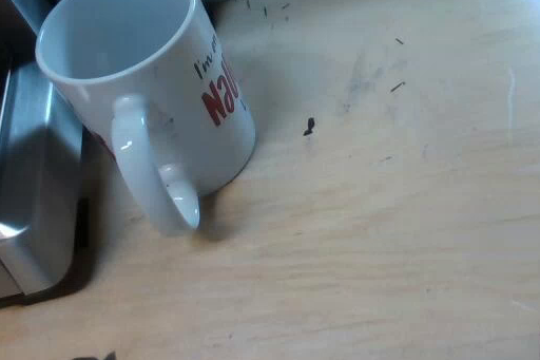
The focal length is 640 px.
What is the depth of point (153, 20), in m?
0.337
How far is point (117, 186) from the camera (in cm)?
37.7
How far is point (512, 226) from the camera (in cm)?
30.3
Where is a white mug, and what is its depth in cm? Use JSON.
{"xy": [143, 93], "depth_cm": 28.9}
